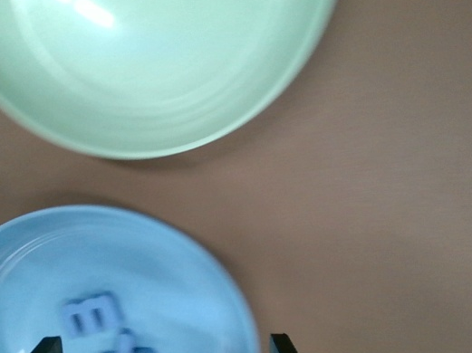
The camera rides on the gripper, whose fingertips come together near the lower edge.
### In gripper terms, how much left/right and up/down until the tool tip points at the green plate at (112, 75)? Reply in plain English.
1.3 inches left and 5.2 inches up should do it.

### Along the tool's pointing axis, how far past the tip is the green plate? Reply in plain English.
That'd be 1.9 inches.

